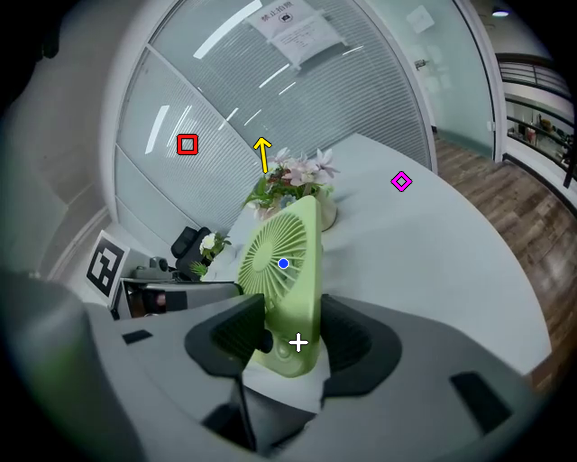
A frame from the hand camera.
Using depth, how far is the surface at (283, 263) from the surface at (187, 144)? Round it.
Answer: 121 centimeters
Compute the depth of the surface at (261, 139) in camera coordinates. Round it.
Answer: 77 centimeters
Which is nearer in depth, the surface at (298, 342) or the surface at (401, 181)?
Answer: The surface at (298, 342)
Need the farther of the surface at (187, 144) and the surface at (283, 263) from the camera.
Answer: The surface at (187, 144)
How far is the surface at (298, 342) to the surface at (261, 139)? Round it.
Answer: 97 centimeters
